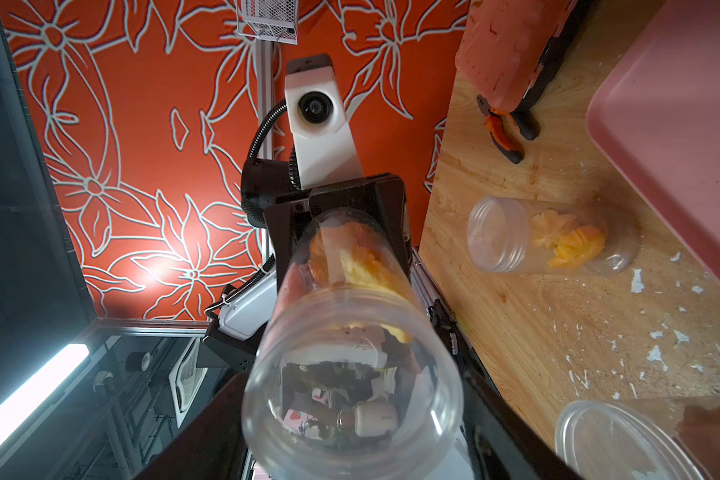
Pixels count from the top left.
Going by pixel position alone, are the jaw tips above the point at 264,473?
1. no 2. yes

2

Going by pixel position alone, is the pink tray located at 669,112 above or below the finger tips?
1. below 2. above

2

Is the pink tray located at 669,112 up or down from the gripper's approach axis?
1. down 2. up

2

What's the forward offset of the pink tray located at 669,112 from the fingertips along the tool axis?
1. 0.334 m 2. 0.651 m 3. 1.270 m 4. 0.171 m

4

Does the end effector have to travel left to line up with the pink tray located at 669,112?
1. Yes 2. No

2

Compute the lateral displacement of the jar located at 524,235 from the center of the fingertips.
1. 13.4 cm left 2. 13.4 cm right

2

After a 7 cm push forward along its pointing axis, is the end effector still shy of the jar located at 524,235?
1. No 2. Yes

2

